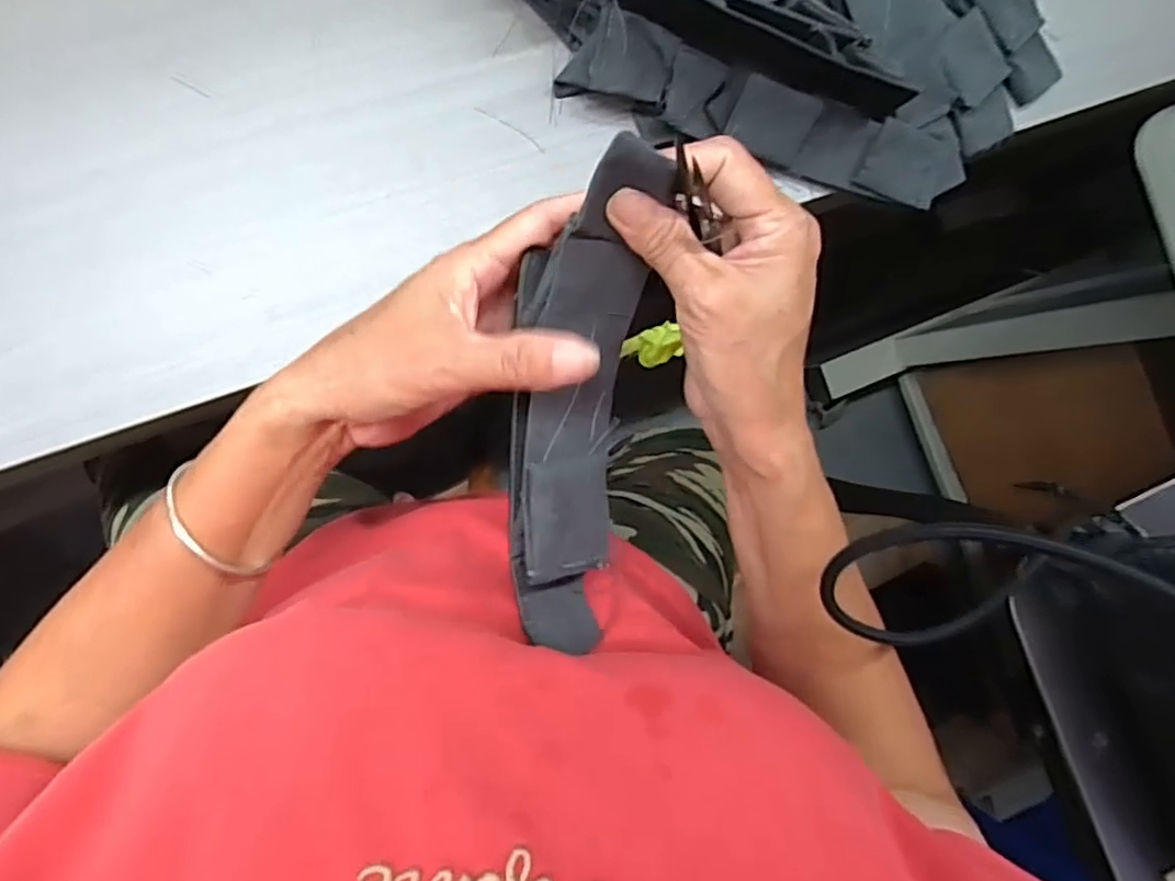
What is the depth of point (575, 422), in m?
0.26
